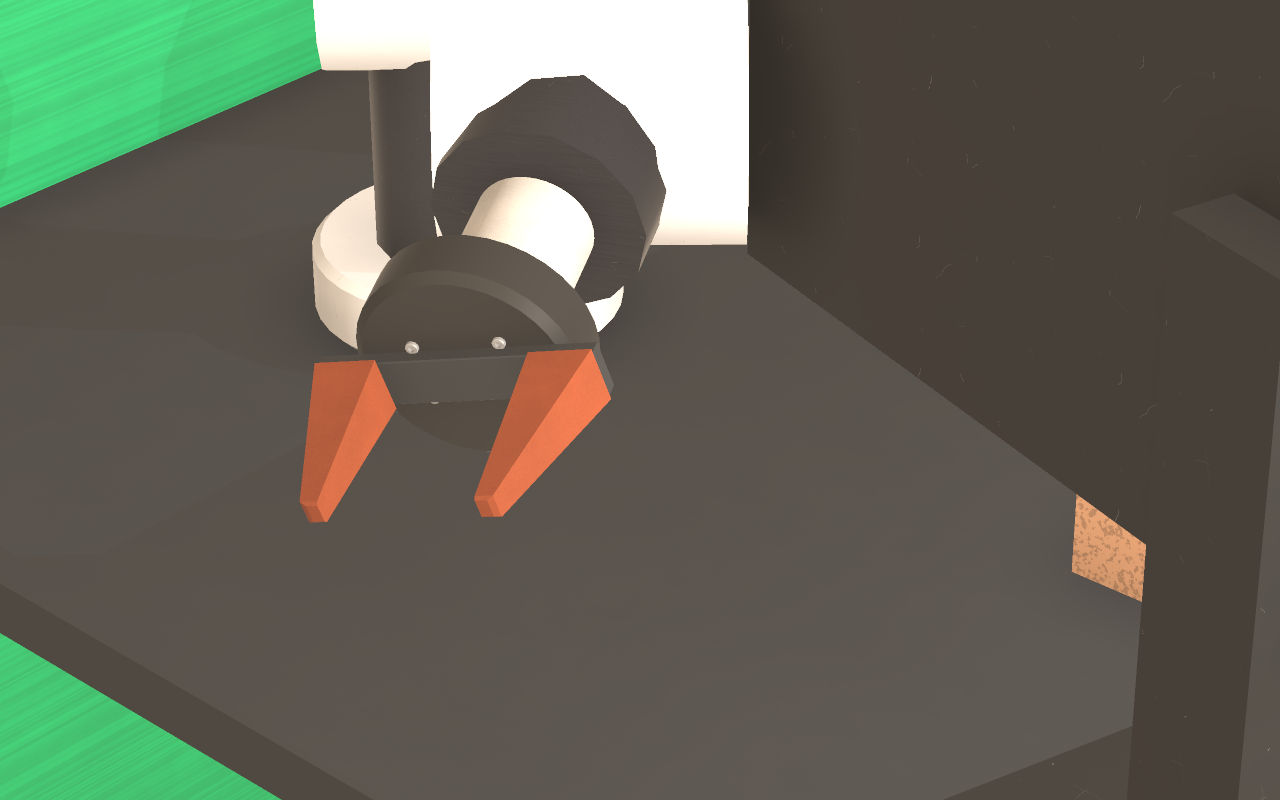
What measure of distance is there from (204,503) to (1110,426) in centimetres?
44.3

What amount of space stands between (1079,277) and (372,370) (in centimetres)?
24.9

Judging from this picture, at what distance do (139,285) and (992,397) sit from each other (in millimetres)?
529

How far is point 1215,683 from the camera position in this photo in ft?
3.81

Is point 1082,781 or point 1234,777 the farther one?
point 1082,781

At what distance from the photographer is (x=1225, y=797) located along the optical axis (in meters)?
1.18

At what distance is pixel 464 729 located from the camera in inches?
53.47

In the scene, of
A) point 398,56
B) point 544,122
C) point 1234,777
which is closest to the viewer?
point 1234,777

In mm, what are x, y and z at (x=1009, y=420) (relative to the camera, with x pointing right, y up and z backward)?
(132, -7, -1276)

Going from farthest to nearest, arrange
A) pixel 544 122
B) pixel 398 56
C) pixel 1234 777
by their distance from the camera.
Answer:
1. pixel 398 56
2. pixel 544 122
3. pixel 1234 777

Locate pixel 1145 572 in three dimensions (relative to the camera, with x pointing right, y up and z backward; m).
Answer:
(0.167, -0.057, -1.180)

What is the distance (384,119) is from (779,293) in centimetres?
20.7

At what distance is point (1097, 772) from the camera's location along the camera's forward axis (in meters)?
1.31

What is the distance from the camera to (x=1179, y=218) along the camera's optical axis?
1.11m

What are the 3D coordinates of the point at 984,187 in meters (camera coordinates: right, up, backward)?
(0.120, 0.074, -1.249)

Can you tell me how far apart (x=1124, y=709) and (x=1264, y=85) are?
343mm

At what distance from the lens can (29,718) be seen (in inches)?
73.74

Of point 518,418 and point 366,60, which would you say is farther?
point 366,60

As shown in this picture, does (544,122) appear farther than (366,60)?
No

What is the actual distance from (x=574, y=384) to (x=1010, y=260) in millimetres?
160

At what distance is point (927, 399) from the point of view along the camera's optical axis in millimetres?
1570

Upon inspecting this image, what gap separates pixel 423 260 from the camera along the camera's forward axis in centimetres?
124.3

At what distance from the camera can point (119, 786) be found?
194.4 cm
